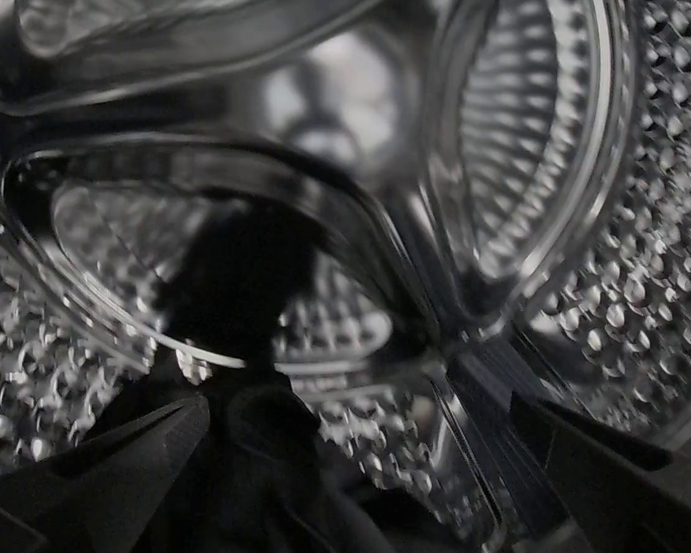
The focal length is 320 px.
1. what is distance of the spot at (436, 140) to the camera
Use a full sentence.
The camera is separated from the spot at (436, 140) by 0.170 m.
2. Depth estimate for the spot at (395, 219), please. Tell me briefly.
The depth of the spot at (395, 219) is 0.200 m.
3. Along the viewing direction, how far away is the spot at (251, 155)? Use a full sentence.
In camera coordinates, the spot at (251, 155) has a depth of 0.163 m.
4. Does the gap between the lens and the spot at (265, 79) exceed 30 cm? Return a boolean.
False
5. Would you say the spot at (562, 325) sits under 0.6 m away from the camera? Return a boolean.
True
